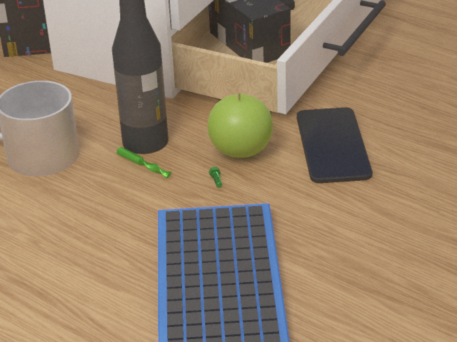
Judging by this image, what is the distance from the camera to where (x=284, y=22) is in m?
1.459

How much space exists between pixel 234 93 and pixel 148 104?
0.511 ft

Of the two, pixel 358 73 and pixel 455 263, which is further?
pixel 358 73

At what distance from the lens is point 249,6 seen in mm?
1460

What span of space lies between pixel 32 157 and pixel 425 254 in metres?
0.486

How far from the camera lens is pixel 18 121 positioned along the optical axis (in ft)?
4.099

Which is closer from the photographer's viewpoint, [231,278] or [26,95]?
[231,278]

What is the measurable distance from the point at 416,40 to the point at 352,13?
108mm

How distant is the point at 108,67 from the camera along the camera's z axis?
1.457 metres

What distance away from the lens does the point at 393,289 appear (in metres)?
1.105

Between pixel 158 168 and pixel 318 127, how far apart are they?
21.9 centimetres

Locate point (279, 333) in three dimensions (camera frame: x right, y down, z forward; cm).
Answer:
(5.1, 16.1, 103.9)

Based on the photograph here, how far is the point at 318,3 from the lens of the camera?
1.627m

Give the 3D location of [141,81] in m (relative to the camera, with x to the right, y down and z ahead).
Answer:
(-0.105, -0.108, 1.264)

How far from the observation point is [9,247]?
1.184 metres

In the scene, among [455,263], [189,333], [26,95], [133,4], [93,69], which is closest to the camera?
[189,333]

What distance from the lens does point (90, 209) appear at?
1.237 metres
